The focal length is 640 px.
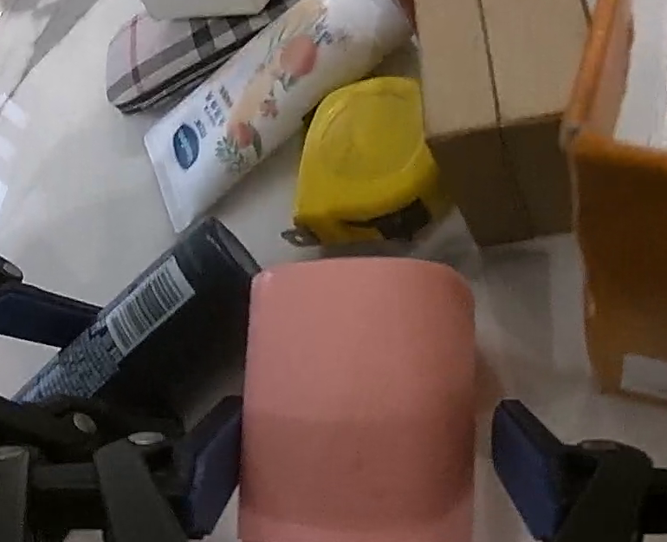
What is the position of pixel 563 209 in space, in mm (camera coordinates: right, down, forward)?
(60, -16, 163)

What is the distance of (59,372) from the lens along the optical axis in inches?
7.39

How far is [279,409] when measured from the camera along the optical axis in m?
0.117

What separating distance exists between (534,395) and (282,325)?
7.8 centimetres

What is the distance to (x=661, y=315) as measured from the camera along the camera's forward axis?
0.089m

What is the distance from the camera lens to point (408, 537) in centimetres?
11.1

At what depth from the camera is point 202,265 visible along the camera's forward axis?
0.570ft

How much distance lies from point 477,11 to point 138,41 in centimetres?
16.7

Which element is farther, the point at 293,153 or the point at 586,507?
the point at 293,153

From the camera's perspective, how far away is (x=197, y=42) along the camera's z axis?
245 millimetres

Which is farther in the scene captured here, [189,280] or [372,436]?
[189,280]

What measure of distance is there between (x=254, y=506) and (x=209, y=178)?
0.138m

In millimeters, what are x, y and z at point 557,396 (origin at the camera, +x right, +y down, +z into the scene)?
(58, 33, 160)

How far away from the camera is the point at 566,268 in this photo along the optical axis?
172mm

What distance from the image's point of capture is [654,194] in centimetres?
6.1

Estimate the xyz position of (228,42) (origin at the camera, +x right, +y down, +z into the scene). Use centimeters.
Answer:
(-4.2, -8.9, 24.3)

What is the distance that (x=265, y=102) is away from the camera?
0.217m

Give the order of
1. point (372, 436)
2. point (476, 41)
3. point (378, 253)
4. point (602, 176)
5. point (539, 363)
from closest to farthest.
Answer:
point (602, 176) → point (372, 436) → point (476, 41) → point (539, 363) → point (378, 253)

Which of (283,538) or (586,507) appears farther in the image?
(283,538)

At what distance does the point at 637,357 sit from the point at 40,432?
12.9 centimetres

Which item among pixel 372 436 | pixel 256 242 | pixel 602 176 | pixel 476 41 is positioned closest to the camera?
pixel 602 176

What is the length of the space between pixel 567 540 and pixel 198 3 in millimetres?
226

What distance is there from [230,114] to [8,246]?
0.136 metres
